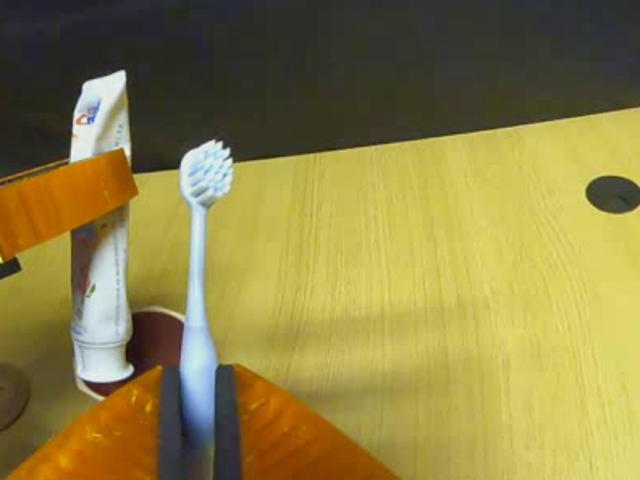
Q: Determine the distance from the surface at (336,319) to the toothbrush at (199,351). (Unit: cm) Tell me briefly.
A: Measured in 3D, the distance from the surface at (336,319) to the toothbrush at (199,351) is 25.9 centimetres.
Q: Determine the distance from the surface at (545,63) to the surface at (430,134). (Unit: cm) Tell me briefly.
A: Measured in 3D, the distance from the surface at (545,63) to the surface at (430,134) is 15.3 centimetres.
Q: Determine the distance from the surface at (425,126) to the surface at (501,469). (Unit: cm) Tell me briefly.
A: Measured in 3D, the distance from the surface at (425,126) to the surface at (501,469) is 38.9 centimetres.
